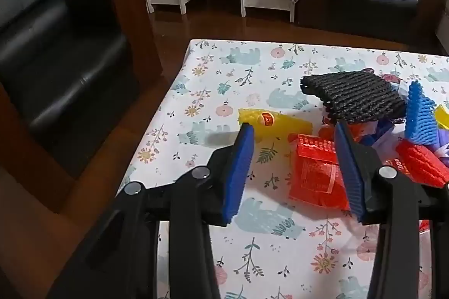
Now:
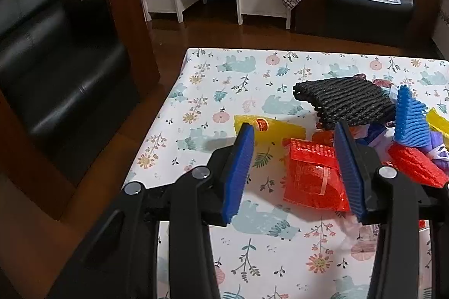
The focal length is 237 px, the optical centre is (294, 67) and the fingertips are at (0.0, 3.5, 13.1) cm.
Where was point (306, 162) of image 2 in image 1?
[314, 159]
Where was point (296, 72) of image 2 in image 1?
[302, 65]
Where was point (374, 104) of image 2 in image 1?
[384, 100]
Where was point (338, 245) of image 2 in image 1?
[343, 244]
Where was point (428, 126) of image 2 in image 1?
[436, 124]
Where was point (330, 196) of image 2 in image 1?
[337, 194]
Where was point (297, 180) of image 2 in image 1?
[303, 177]
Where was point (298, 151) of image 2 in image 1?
[305, 147]
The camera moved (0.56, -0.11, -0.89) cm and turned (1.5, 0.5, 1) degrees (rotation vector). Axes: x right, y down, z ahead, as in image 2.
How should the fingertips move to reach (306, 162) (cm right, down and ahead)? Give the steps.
Same point in image 1: (314, 159)
Lens distortion: small
With the camera's turn undone = (314, 159) rotated by (-1.5, -0.5, -1) degrees = (314, 166)
Shift in x = 314 - 306 = 8 px, too small to triangulate
Depth by eye ≈ 19.2 cm
Right of the camera ≈ 1.1 cm
Down from the camera ≈ 8.1 cm
Offset = (right, down, depth) - fingertips = (1.1, 8.1, 19.2) - (0.0, 3.5, 13.1) = (1.1, 4.6, 6.1) cm
Between the fingers? no
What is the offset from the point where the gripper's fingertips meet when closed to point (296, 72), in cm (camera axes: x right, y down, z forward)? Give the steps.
Same point in image 1: (302, 65)
Lens distortion: small
With the camera's turn undone = (302, 65) rotated by (-1.5, -0.5, -1) degrees = (300, 71)
Shift in x = 300 - 296 = 4 px, too small to triangulate
Depth by eye ≈ 39.4 cm
Right of the camera = (x - centre x) * depth / focal length = (296 - 294) * 39.4 / 237 = 0.3 cm
Down from the camera = (y - centre y) * depth / focal length = (72 - 67) * 39.4 / 237 = 0.8 cm
Offset = (right, down, depth) - fingertips = (0.3, 0.8, 39.4) - (0.0, 3.5, 13.1) = (0.3, -2.7, 26.3) cm
Between the fingers? no
